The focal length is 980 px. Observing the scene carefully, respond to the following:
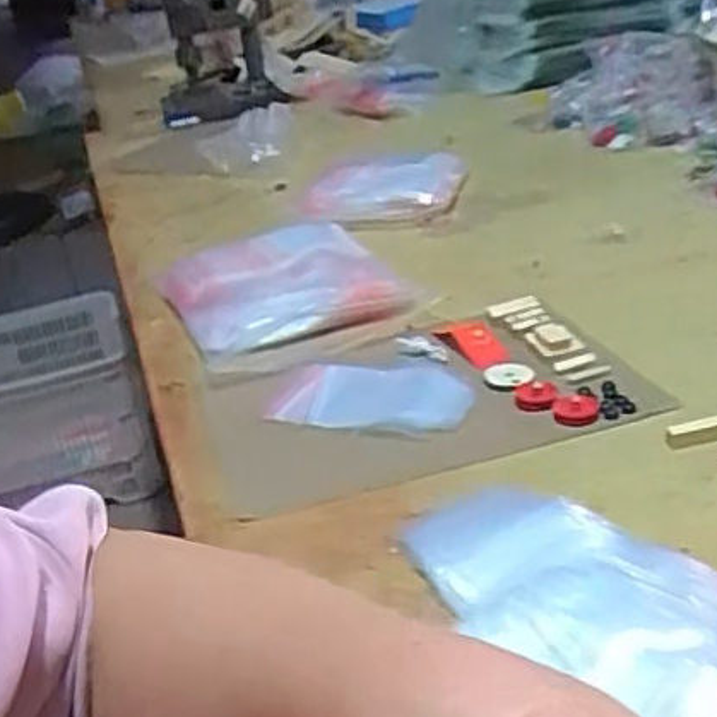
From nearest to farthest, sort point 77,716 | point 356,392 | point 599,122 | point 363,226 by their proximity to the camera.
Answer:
1. point 77,716
2. point 356,392
3. point 363,226
4. point 599,122

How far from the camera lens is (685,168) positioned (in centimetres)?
113.1

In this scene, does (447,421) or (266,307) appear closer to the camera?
(447,421)

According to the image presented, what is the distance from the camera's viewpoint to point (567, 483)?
555 millimetres

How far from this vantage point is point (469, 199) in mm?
1110

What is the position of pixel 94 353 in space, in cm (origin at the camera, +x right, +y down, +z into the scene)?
(-56.0, -1.0, 209.0)

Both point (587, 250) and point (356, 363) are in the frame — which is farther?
point (587, 250)

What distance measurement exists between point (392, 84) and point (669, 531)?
1255mm

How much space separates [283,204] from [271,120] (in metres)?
0.114

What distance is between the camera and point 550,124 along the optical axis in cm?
143.1

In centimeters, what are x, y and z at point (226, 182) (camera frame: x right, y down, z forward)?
(-18.7, -25.0, 140.6)

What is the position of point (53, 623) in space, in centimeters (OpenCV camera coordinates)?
(-9.5, 8.2, 30.2)

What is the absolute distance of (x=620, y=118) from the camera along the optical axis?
53.29 inches

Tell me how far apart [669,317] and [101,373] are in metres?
1.524

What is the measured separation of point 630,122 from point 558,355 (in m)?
0.735

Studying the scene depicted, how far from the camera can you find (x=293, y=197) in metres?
1.318

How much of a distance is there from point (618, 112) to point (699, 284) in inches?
25.53

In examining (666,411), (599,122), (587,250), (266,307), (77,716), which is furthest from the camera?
(599,122)

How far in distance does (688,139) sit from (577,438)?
72.0cm

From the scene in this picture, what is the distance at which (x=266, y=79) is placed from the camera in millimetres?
1720

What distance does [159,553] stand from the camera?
0.333 m

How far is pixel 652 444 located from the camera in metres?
0.579

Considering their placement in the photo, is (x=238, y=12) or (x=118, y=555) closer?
(x=118, y=555)
